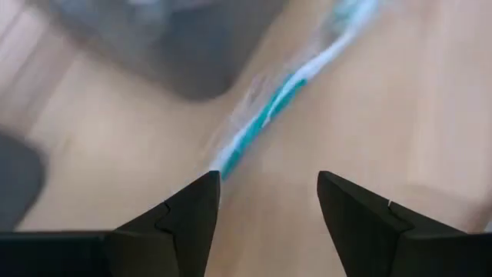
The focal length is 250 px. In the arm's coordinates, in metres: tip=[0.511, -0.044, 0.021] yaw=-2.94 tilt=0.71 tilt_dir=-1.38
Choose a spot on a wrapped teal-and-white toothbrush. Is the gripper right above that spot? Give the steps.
Wrapped teal-and-white toothbrush: at (268, 115)
Spot straight below the gripper: (268, 190)
Offset right in the picture: about 0.001 m
Offset up in the picture: about 0.039 m
Picture right, in the arm's axes = (cos(yaw), sin(yaw)) = (cos(-2.94), sin(-2.94)) = (-0.980, -0.200)
Picture up, in the arm's axes = (-sin(yaw), cos(yaw)) = (0.200, -0.980)
Move = offset right * picture right + offset up * picture up = 0.001 * (-0.980, -0.200) + 0.039 * (0.200, -0.980) = (0.007, -0.038) m
Goal = tip + move = (0.511, -0.044) + (0.007, -0.038) = (0.518, -0.082) m
Distance to move = sqrt(0.007^2 + (-0.038)^2) = 0.039 m
Lined up (within 0.02 m)? 0.039 >= 0.02, so no
